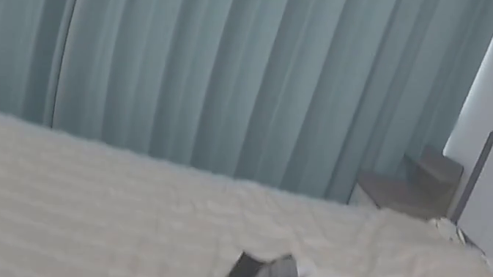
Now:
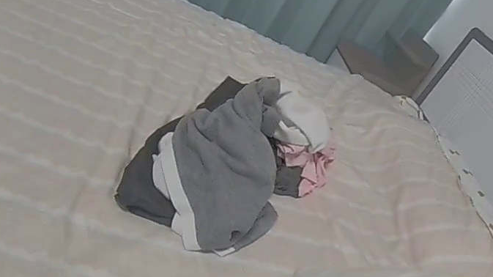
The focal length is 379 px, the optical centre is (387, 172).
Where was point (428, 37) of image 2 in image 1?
[447, 151]
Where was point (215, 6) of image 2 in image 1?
[225, 165]
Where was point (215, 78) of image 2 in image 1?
[230, 255]
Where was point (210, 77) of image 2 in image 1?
[224, 255]
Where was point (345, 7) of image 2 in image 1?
[357, 139]
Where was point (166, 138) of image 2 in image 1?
out of view
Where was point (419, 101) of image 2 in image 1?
[455, 219]
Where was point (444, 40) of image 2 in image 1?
[464, 150]
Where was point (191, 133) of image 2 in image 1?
out of view
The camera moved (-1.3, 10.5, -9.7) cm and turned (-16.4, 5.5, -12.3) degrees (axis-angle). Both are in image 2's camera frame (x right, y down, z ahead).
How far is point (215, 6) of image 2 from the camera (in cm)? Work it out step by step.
Match in image 1: (225, 165)
Lens distortion: too large to triangulate
Estimated depth: about 144.3 cm
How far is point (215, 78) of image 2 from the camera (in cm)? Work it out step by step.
Match in image 1: (230, 255)
Lens distortion: too large to triangulate
Estimated depth: about 89.1 cm
